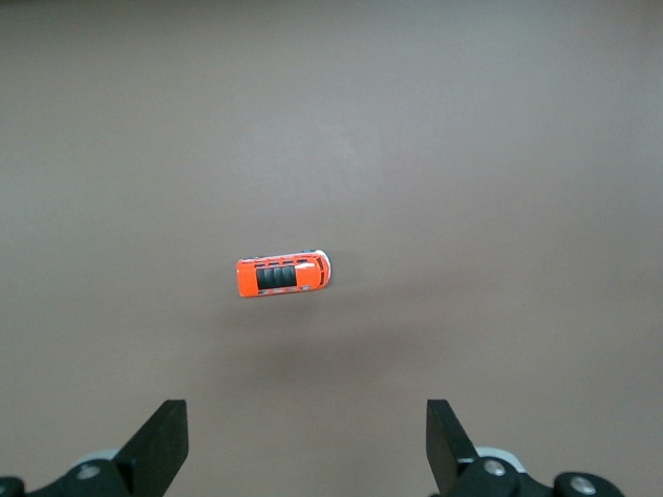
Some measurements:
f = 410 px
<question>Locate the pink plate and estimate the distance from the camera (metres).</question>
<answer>I can't tell, because I don't see any pink plate.</answer>
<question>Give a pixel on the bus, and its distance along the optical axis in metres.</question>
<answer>[284, 278], 0.520 m</answer>
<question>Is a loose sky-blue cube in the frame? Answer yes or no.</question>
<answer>no</answer>
